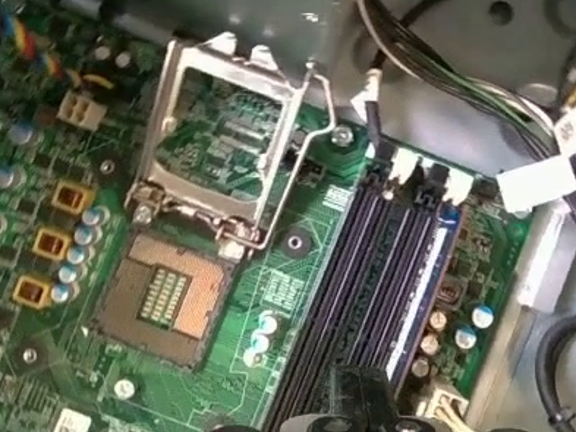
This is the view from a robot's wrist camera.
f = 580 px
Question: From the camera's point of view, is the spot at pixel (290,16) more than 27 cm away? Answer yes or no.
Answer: no

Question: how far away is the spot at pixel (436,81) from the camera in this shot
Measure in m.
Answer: around 0.208 m

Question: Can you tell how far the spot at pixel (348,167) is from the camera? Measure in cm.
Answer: around 21.4 cm

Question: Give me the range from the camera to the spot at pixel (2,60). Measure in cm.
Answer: around 21.7 cm

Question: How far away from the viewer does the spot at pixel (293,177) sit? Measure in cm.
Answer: around 20.0 cm

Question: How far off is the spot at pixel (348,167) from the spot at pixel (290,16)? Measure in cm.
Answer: around 7.3 cm

